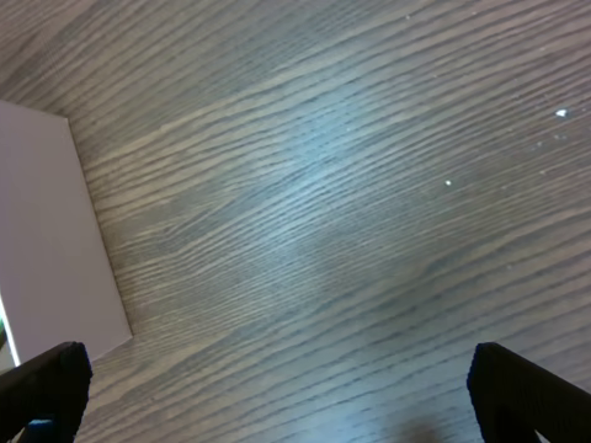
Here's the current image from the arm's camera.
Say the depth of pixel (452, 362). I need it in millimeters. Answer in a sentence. The estimated depth of pixel (452, 362) from the camera is 272 millimeters.
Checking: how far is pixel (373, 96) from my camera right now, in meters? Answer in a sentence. Looking through the camera, pixel (373, 96) is about 0.273 meters away.
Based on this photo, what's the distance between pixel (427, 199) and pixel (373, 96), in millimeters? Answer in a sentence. As the crow flies, pixel (427, 199) to pixel (373, 96) is 78 millimeters.
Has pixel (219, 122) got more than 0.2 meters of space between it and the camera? Yes
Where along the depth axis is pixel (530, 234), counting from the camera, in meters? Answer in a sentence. Pixel (530, 234) appears at a camera distance of 0.261 meters.
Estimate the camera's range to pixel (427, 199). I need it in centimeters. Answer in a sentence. In camera coordinates, pixel (427, 199) has a depth of 27.0 centimeters.
